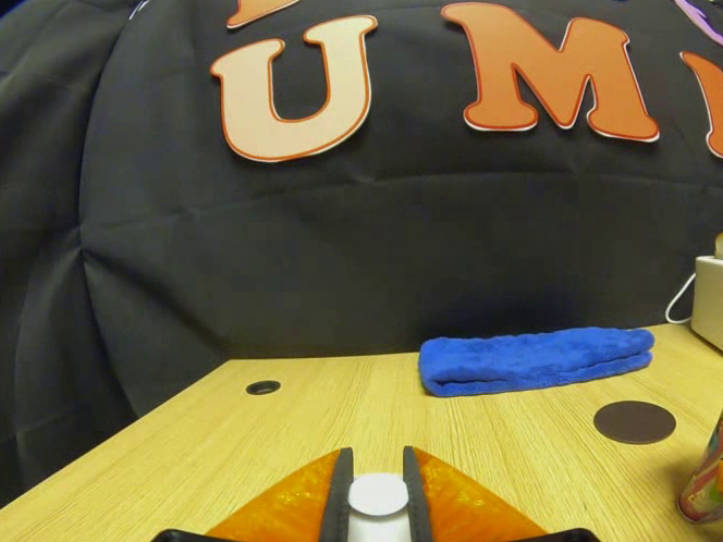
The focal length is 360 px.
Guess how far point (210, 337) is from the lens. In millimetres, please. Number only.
643
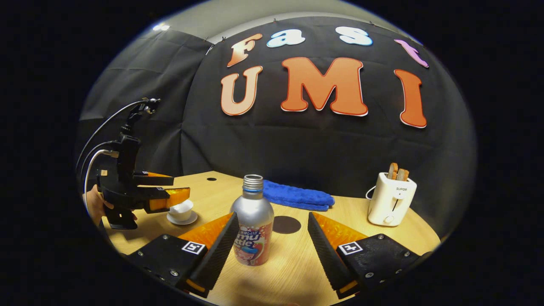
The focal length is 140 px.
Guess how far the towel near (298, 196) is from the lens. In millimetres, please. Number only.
506
